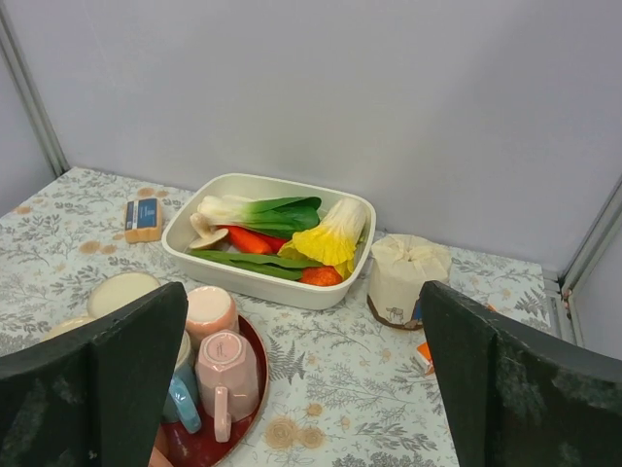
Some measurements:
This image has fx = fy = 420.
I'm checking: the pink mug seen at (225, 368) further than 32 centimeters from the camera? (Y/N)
Y.
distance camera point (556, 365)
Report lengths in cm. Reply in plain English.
7.2 centimeters or so.
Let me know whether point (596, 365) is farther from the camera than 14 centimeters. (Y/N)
N.
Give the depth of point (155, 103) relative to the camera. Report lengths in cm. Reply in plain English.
Roughly 86.6 centimeters.
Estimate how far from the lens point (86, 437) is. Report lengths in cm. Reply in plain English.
Point (86, 437) sits about 8.2 centimeters away.
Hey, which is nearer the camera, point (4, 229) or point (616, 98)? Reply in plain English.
Point (616, 98) sits closer.
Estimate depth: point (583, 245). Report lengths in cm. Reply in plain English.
It's about 77.1 centimeters away.
